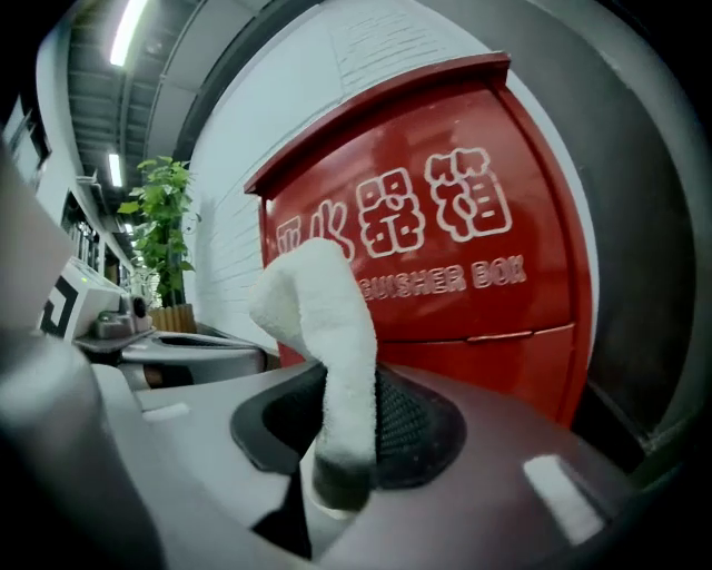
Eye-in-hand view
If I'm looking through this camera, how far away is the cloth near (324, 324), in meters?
About 0.092 m.

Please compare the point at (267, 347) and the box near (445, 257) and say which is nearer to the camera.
The box near (445, 257) is closest.

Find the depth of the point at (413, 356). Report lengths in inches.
Roughly 4.9 in.

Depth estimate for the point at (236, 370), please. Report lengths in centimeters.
Estimated at 9.6 cm.

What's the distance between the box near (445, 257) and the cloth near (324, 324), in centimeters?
~9.2 cm

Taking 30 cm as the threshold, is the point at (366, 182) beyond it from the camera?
No.

